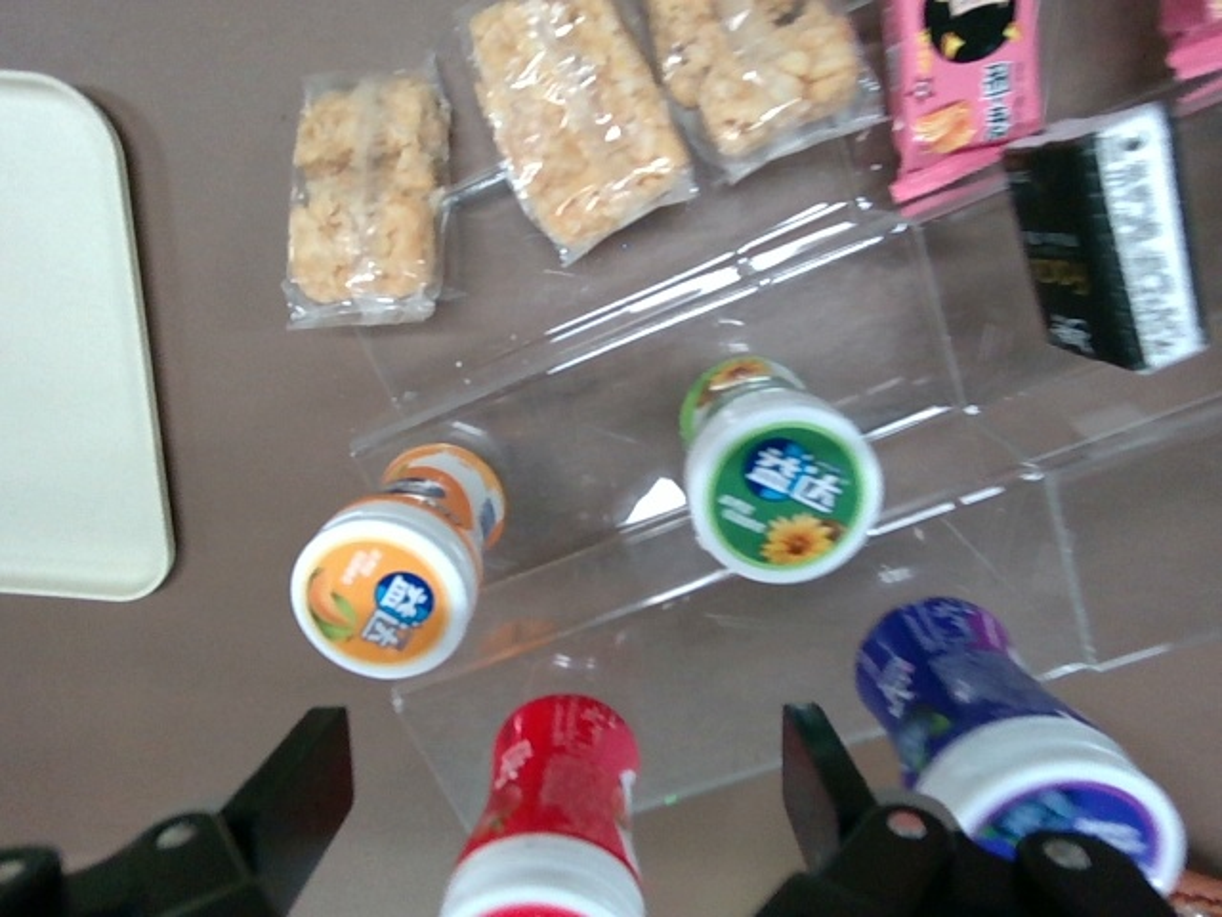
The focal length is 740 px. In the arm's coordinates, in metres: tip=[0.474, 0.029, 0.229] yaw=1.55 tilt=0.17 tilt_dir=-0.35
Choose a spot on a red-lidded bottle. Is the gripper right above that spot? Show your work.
Red-lidded bottle: at (554, 824)
Going straight down, the gripper lands at: (626, 433)
Offset right in the image: about -0.011 m
Offset up in the image: about -0.055 m
Image right, in the arm's axes = (cos(yaw), sin(yaw)) = (cos(1.55), sin(1.55)) = (0.021, 1.000)
Image up, in the arm's axes = (-sin(yaw), cos(yaw)) = (-1.000, 0.021)
Move = offset right * image right + offset up * image up = -0.011 * (0.021, 1.000) + (-0.055) * (-1.000, 0.021) = (0.055, -0.012) m
Goal = tip + move = (0.474, 0.029) + (0.055, -0.012) = (0.529, 0.017) m
Length of the move = sqrt(0.055^2 + (-0.012)^2) = 0.056 m
Lined up (within 0.02 m)? 0.056 >= 0.02, so no
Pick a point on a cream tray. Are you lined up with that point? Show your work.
Cream tray: at (67, 342)
Going straight down, the gripper lands at: (626, 433)
Offset right in the image: about -0.288 m
Offset up in the image: about 0.051 m
Image right, in the arm's axes = (cos(yaw), sin(yaw)) = (cos(1.55), sin(1.55)) = (0.021, 1.000)
Image up, in the arm's axes = (-sin(yaw), cos(yaw)) = (-1.000, 0.021)
Move = offset right * image right + offset up * image up = -0.288 * (0.021, 1.000) + 0.051 * (-1.000, 0.021) = (-0.057, -0.287) m
Goal = tip + move = (0.474, 0.029) + (-0.057, -0.287) = (0.417, -0.258) m
Length of the move = sqrt((-0.057)^2 + (-0.287)^2) = 0.293 m
Lined up (within 0.02 m)? 0.293 >= 0.02, so no
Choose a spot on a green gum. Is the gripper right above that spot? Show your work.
Green gum: at (783, 482)
Going straight down, the gripper lands at: (626, 433)
Offset right in the image: about 0.052 m
Offset up in the image: about 0.029 m (measured parallel to the ground, though from here the point appears below the landing spot)
Image right, in the arm's axes = (cos(yaw), sin(yaw)) = (cos(1.55), sin(1.55)) = (0.021, 1.000)
Image up, in the arm's axes = (-sin(yaw), cos(yaw)) = (-1.000, 0.021)
Move = offset right * image right + offset up * image up = 0.052 * (0.021, 1.000) + 0.029 * (-1.000, 0.021) = (-0.028, 0.053) m
Goal = tip + move = (0.474, 0.029) + (-0.028, 0.053) = (0.446, 0.082) m
Length of the move = sqrt((-0.028)^2 + 0.053^2) = 0.060 m
Lined up (within 0.02 m)? 0.060 >= 0.02, so no
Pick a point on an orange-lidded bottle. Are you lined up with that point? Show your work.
Orange-lidded bottle: at (386, 587)
Going straight down, the gripper lands at: (626, 433)
Offset right in the image: about -0.064 m
Offset up in the image: about -0.003 m
Image right, in the arm's axes = (cos(yaw), sin(yaw)) = (cos(1.55), sin(1.55)) = (0.021, 1.000)
Image up, in the arm's axes = (-sin(yaw), cos(yaw)) = (-1.000, 0.021)
Move = offset right * image right + offset up * image up = -0.064 * (0.021, 1.000) + (-0.003) * (-1.000, 0.021) = (0.002, -0.064) m
Goal = tip + move = (0.474, 0.029) + (0.002, -0.064) = (0.476, -0.035) m
Length of the move = sqrt(0.002^2 + (-0.064)^2) = 0.064 m
Lined up (within 0.02 m)? 0.064 >= 0.02, so no
